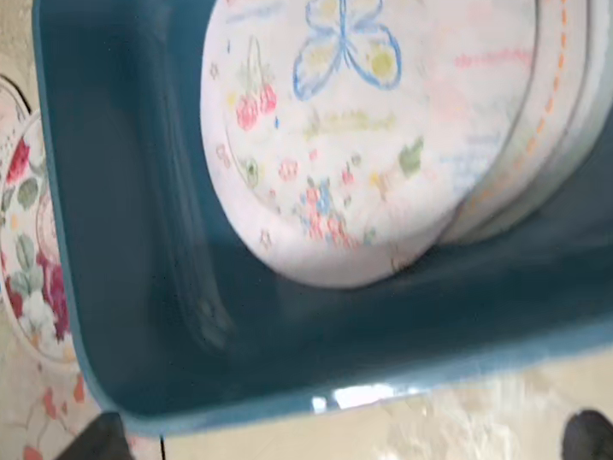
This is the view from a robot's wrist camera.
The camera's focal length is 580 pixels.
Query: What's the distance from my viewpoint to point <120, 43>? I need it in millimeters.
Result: 340
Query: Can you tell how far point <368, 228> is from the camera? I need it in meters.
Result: 0.266
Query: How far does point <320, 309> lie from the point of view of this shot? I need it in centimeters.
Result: 29.2
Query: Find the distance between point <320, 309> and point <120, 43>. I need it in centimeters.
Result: 18.9
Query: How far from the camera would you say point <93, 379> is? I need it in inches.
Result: 11.3
